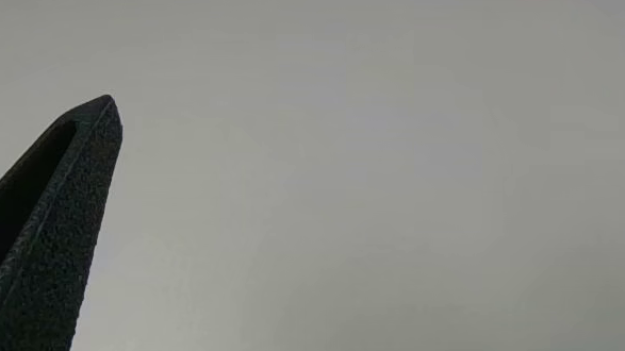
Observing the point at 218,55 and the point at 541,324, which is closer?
the point at 541,324

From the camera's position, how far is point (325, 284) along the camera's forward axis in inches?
10.12

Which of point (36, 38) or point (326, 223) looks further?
point (36, 38)

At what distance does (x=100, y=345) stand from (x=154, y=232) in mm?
51

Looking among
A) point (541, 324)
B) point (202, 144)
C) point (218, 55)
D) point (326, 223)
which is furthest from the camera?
point (218, 55)

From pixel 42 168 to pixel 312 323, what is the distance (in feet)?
0.528

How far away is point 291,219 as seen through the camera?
0.917 ft

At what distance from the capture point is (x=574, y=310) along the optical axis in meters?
0.243

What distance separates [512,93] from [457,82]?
1.07 inches

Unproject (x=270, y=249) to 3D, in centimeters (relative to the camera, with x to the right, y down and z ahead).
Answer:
(-1.6, 2.8, 27.0)

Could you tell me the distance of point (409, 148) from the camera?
30.6 cm

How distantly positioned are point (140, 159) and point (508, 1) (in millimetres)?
226

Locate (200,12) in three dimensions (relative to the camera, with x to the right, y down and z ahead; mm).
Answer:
(-64, -94, 394)

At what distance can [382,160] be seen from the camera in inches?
11.84

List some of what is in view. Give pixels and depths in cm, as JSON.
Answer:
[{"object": "bench", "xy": [346, 181], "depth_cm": 29.3}]

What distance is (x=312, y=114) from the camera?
1.067 ft

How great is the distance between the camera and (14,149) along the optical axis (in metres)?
0.316

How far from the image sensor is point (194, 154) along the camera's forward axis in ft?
1.013
